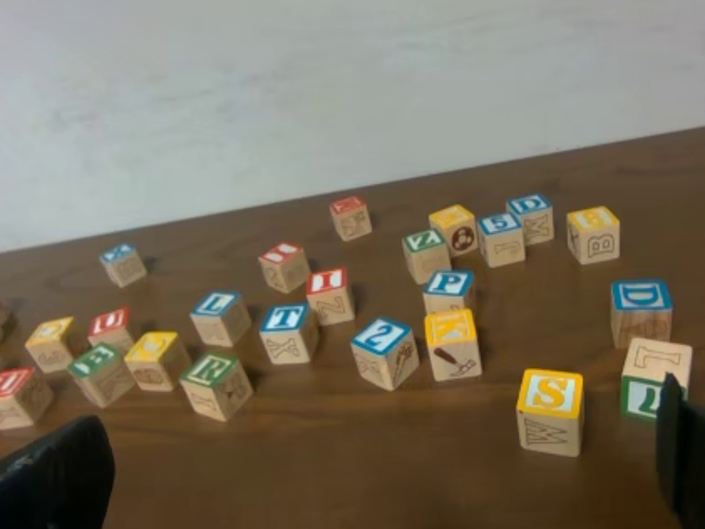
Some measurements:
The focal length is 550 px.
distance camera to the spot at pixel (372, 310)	0.422m
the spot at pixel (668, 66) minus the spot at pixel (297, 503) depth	0.244m
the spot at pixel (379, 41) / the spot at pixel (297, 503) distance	0.441m
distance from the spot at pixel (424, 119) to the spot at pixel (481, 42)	0.096m
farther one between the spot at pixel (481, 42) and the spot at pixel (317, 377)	the spot at pixel (481, 42)
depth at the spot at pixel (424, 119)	0.585m
